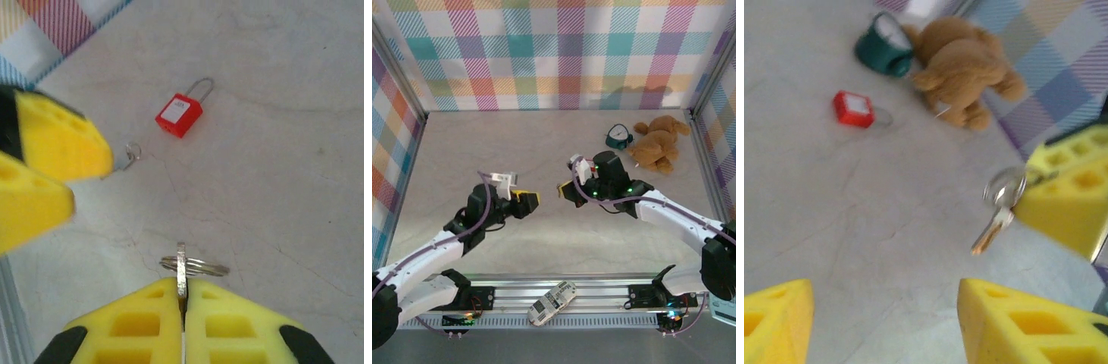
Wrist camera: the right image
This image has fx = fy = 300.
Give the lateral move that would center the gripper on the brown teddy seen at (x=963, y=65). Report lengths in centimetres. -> right: 12.4
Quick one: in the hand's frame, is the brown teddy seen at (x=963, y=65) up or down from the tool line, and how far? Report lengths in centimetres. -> up: 3.6
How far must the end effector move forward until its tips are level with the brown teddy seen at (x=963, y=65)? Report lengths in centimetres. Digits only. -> 42.1
